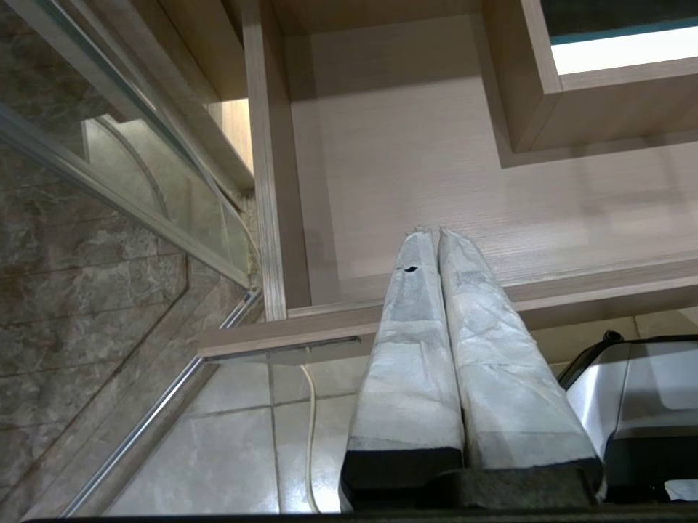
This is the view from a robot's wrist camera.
the surface at (131, 412) depth from viewpoint = 737 mm
closer to camera (the surface at (134, 293) vs the surface at (334, 135)) = The surface at (334, 135)
straight-line distance the surface at (134, 293) to the surface at (334, 135) = 447 mm
